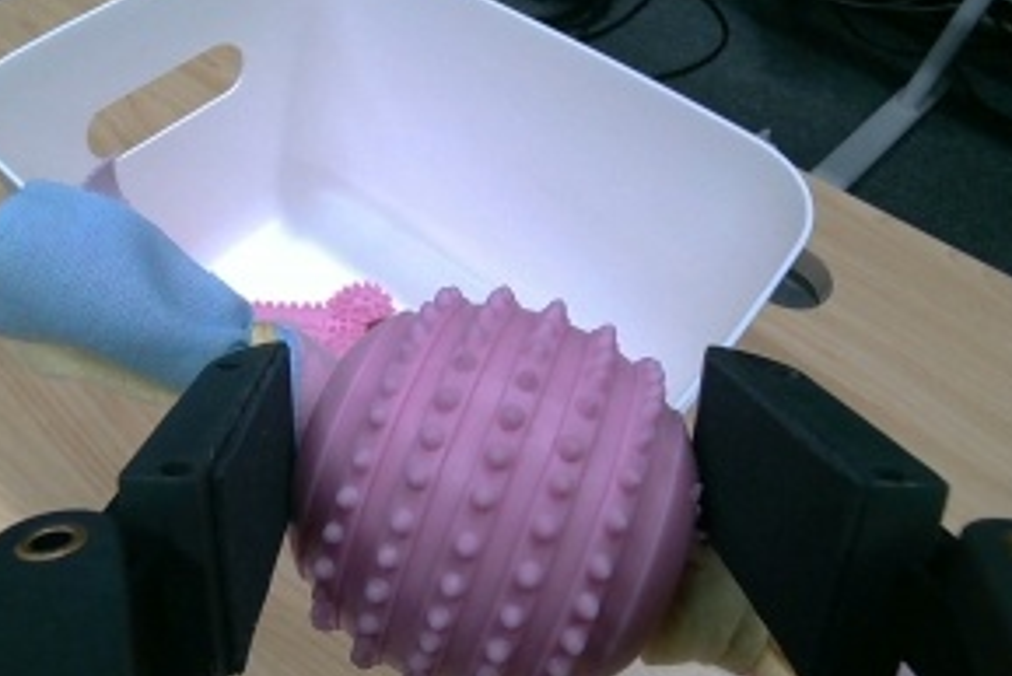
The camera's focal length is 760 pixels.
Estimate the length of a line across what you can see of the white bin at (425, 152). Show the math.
Physical size ~ 27.2 cm
Edges: (90, 15), (744, 327)
Apparent size = sqrt((744 - 90)**2 + (327 - 15)**2) = 725 px
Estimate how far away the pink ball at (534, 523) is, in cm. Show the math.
Physical size ~ 5.0 cm
Edges: (312, 412), (672, 593)
Apparent size = sqrt((672 - 312)**2 + (593 - 412)**2) = 403 px
Distance from the camera = focal length * physical size / apparent size = 760 * 5.0 / 403 = 9.4 cm
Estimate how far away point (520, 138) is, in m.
0.332
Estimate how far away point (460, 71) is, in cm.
33.1
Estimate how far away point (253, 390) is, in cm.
8.8
